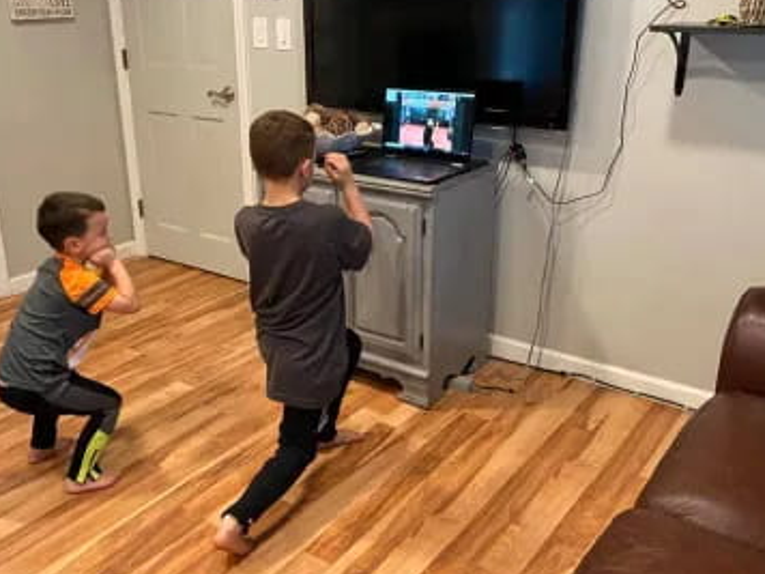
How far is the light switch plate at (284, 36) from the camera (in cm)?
341.8
